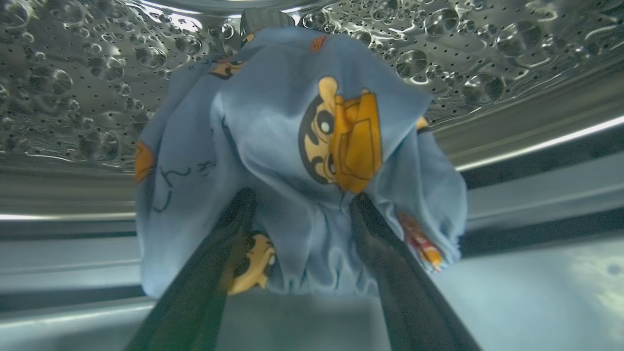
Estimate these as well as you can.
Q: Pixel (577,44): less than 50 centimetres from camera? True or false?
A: True
